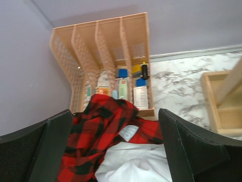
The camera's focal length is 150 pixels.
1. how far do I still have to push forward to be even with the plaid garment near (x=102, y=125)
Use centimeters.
10.4 cm
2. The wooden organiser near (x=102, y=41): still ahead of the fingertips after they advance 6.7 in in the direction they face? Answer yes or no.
Yes
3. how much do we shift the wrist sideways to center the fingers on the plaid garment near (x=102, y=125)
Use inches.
Left by 1.8 in
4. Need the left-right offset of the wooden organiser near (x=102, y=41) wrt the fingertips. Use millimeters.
Left by 61 mm
